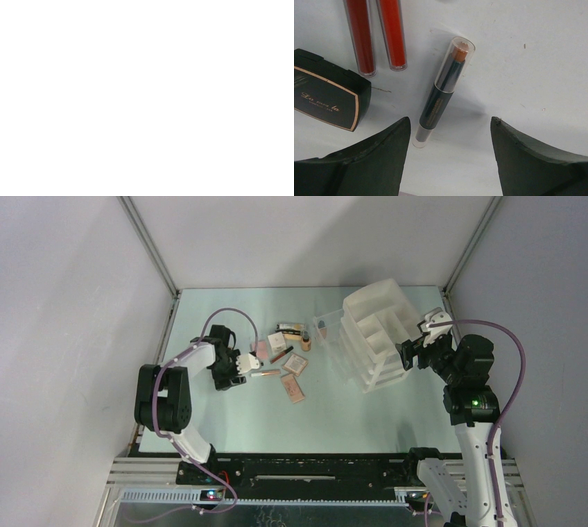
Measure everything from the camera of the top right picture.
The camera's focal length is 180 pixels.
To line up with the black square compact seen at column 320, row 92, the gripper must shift left.
